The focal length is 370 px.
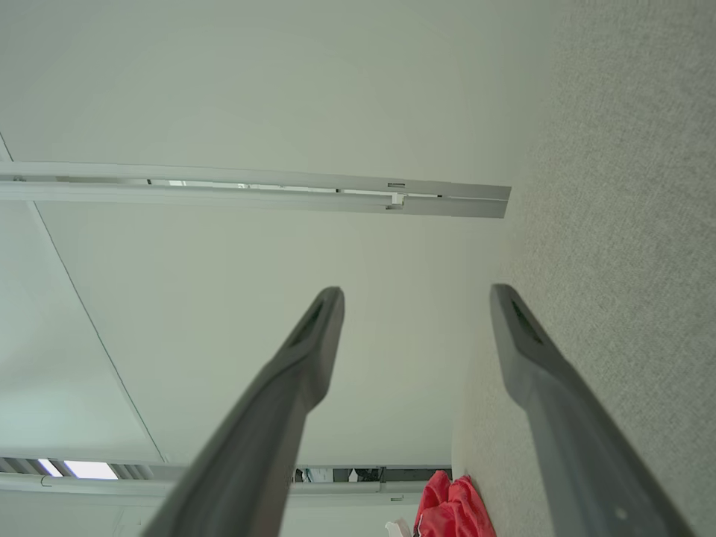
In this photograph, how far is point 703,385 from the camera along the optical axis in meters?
0.14

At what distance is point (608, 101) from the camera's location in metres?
0.21

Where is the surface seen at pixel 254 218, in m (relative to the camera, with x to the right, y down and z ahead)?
(-0.225, -0.109, 0.846)

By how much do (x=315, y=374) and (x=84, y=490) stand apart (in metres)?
1.99

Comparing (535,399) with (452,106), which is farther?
(452,106)

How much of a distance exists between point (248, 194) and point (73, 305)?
2.022 ft

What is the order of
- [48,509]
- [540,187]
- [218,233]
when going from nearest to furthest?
[540,187] < [218,233] < [48,509]

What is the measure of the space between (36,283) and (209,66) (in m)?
0.75

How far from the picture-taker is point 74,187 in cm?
82.2

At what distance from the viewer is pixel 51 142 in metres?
0.79

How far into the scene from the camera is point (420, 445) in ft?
4.18

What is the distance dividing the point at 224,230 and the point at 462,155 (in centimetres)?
54.9

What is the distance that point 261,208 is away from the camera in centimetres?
82.9

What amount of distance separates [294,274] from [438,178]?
0.41 m

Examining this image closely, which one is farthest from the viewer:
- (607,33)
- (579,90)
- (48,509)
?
(48,509)

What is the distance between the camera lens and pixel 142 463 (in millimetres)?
1465

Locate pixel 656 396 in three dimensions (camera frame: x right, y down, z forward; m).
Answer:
(0.150, 0.065, 0.167)

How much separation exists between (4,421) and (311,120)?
1554 millimetres

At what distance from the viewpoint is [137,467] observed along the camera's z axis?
1508 mm

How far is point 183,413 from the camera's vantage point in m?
1.27

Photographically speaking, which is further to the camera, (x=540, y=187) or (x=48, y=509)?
(x=48, y=509)

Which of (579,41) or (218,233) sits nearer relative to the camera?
(579,41)

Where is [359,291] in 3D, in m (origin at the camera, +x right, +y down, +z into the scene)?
(0.007, 0.058, 0.931)
